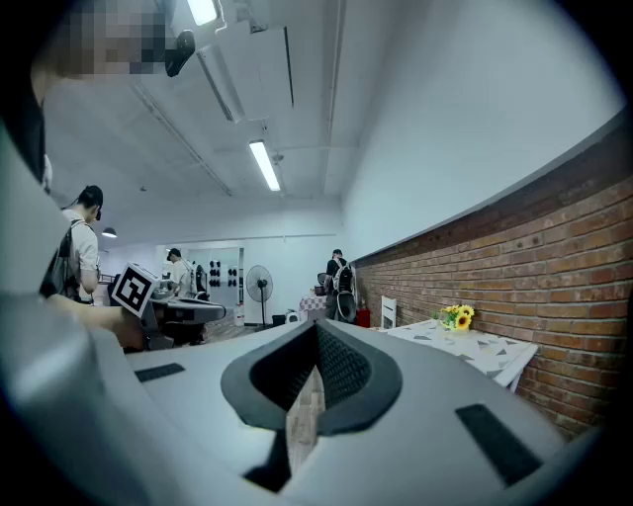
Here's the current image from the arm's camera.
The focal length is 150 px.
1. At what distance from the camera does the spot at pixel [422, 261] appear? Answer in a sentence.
From the viewpoint of this photo, the spot at pixel [422, 261] is 1.128 m away.
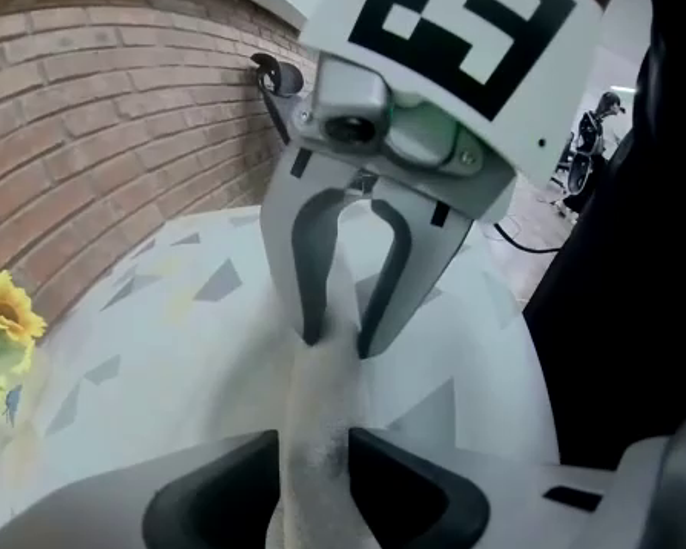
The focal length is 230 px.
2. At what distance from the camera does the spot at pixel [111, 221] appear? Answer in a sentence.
From the viewpoint of this photo, the spot at pixel [111, 221] is 0.320 m away.
